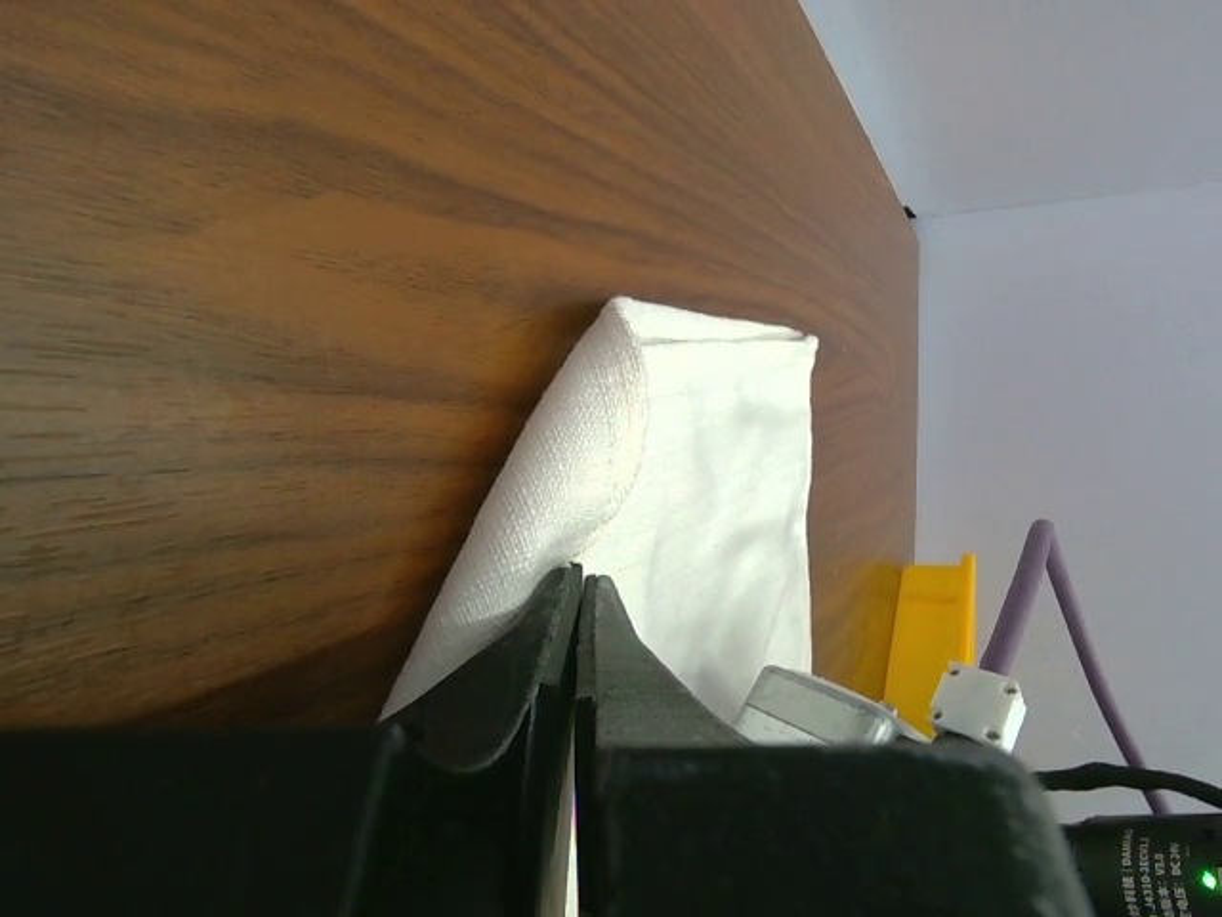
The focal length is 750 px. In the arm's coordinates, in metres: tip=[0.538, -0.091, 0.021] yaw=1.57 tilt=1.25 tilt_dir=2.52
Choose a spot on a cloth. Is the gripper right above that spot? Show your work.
Cloth: pixel (655, 472)
Going straight down, the gripper lands at: (542, 584)
Gap right in the image: about 0.043 m
Gap up in the image: about 0.024 m
Image right, in the arm's axes = (cos(yaw), sin(yaw)) = (cos(1.57), sin(1.57)) = (0.001, 1.000)
Image up, in the arm's axes = (-sin(yaw), cos(yaw)) = (-1.000, 0.001)
Move = gap right * image right + gap up * image up = 0.043 * (0.001, 1.000) + 0.024 * (-1.000, 0.001) = (-0.024, 0.043) m
Target = tip + move = (0.538, -0.091) + (-0.024, 0.043) = (0.514, -0.048) m
Distance to move = sqrt((-0.024)^2 + 0.043^2) = 0.049 m
Lined up (within 0.02 m)? 0.049 >= 0.02, so no
